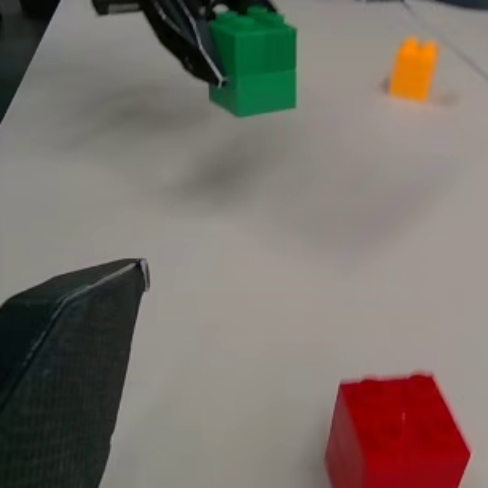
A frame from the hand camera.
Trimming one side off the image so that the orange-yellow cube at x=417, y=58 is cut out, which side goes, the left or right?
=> right
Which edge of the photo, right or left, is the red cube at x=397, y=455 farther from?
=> left
